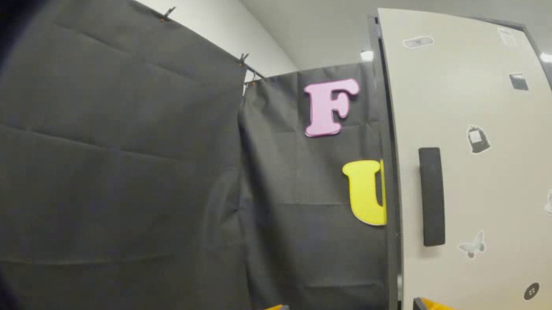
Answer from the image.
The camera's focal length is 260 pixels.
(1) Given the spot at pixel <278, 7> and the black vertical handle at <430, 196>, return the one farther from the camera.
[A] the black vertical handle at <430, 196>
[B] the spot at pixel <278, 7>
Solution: [B] the spot at pixel <278, 7>
